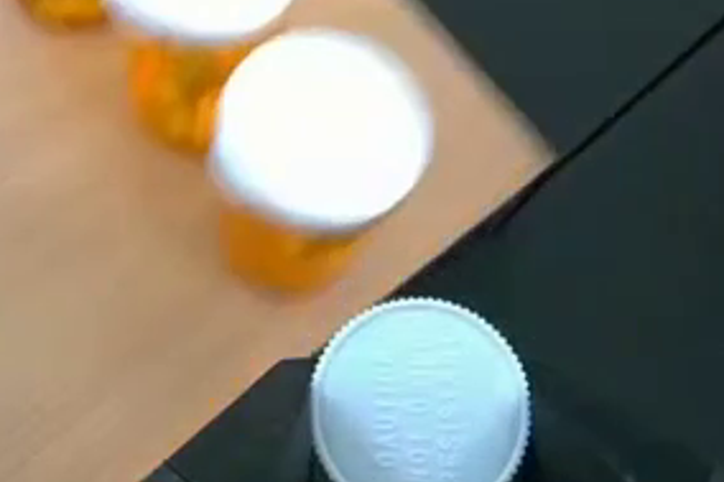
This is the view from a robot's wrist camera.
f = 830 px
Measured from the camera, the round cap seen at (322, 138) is 167 mm away.
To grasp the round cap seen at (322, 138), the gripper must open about 44 mm.
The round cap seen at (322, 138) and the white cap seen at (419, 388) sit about 85 mm from each other.
